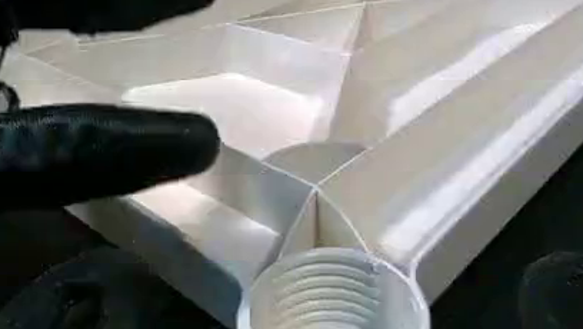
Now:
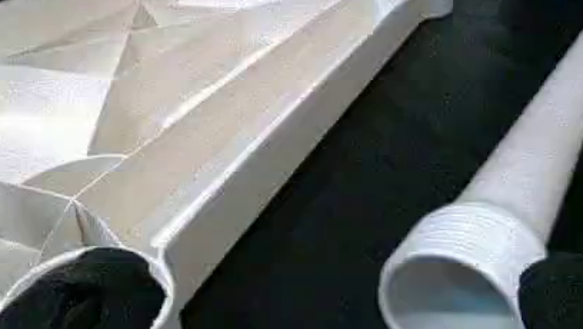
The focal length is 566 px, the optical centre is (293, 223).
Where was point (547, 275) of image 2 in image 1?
on the gripper
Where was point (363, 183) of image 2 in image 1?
out of view
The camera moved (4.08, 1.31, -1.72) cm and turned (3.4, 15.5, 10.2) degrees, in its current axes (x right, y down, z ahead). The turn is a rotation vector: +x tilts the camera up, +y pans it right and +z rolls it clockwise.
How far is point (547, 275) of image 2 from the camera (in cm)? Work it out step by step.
Same point in image 1: it moves with the camera, so can't triangulate
Estimated depth ≈ 8.9 cm
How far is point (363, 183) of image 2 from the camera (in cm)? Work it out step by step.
Same point in image 1: out of view, so can't triangulate
Estimated depth ≈ 30.5 cm
